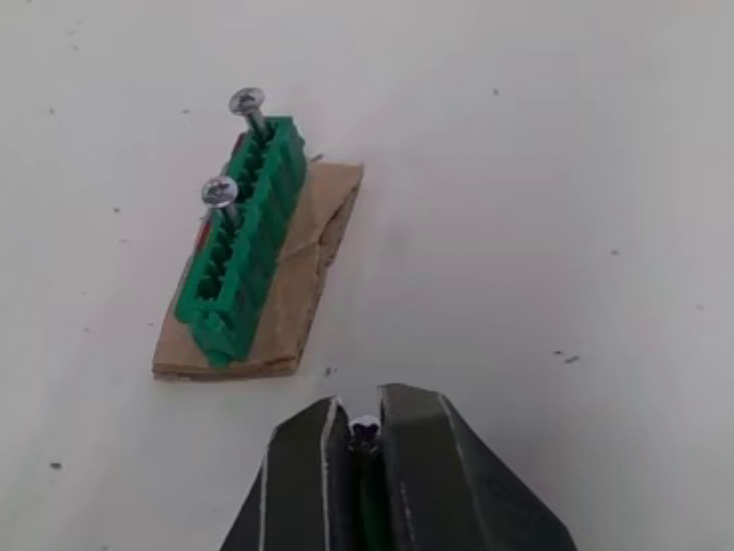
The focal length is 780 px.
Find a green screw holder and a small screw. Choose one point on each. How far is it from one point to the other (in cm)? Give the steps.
Green screw holder: pixel (236, 258), depth ≈ 12.7 cm
Small screw: pixel (246, 102), depth ≈ 13.6 cm
Offset across the image ≈ 2.9 cm
Depth offset = 13.6 − 12.7 = 0.9 cm
Distance = √(offset across the image² + depth offset²) = √(2.9² + 0.9²) = 3.0 cm
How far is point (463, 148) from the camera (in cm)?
14.3
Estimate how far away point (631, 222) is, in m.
0.130
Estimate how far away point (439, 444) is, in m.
0.080
